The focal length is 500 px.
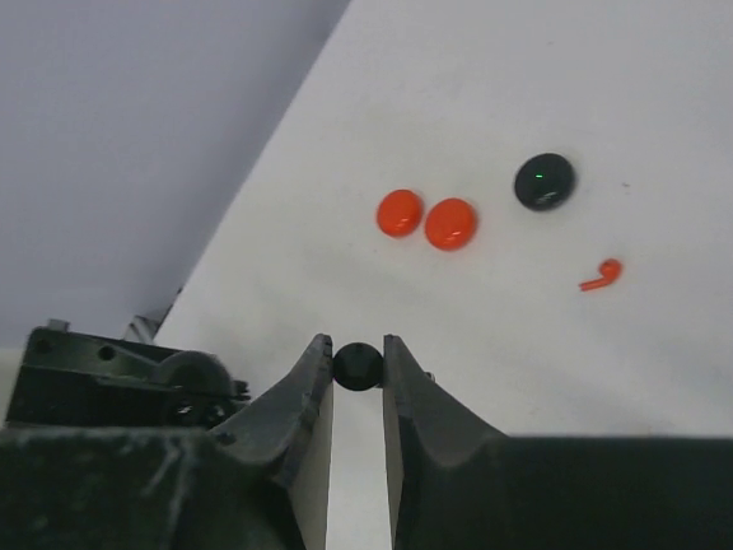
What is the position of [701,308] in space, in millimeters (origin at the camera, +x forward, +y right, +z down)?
(320, 218, 22)

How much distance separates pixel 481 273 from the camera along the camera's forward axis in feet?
1.40

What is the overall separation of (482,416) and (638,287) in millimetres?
148

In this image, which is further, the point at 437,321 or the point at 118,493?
the point at 437,321

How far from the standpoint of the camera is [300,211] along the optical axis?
24.05 inches

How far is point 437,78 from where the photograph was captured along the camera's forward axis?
545 millimetres

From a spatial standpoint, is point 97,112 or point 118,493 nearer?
point 118,493

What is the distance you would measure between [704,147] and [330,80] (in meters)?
0.46

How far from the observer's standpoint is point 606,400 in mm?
335

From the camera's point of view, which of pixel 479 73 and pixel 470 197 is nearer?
pixel 470 197

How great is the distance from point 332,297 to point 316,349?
0.40 metres

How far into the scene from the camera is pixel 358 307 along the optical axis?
0.50 m

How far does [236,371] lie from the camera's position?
0.58 m

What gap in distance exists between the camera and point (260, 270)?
61.9cm

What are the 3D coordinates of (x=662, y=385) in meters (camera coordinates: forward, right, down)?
(0.318, 0.192, 0.072)

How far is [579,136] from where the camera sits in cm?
41.6

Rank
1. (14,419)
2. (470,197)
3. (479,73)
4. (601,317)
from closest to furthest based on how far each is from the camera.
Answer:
(14,419)
(601,317)
(470,197)
(479,73)

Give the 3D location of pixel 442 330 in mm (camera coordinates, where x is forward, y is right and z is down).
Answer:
(432, 66, 48)

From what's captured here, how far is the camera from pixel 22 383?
258 mm

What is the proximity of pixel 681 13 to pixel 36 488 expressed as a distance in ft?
1.68

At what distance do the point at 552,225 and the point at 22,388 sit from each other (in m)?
0.38

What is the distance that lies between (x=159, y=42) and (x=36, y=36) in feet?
0.46

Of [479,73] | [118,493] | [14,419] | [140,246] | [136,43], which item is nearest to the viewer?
[118,493]
